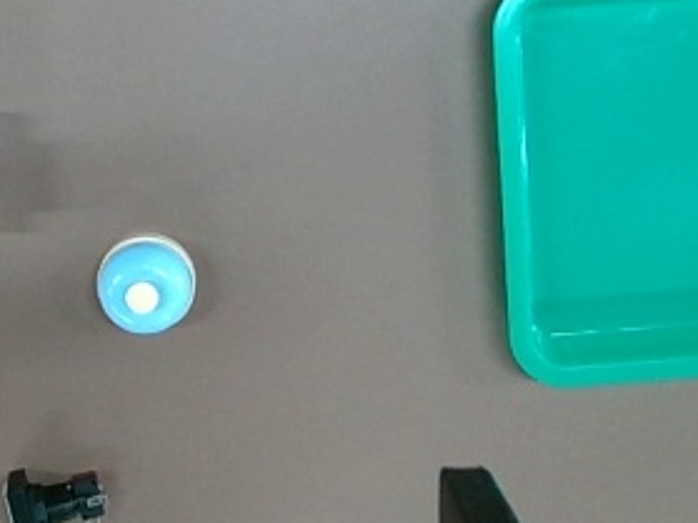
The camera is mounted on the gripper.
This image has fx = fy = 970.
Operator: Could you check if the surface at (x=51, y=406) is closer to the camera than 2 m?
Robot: Yep
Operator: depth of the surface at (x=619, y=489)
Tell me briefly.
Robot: About 0.709 m.
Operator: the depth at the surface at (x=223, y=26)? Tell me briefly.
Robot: Roughly 0.601 m from the viewpoint.
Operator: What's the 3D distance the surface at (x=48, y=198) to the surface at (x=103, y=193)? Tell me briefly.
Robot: Around 0.036 m.
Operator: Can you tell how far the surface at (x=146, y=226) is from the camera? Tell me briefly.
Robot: 0.627 m or so.
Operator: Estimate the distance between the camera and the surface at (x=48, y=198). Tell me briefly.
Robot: Depth: 0.616 m.
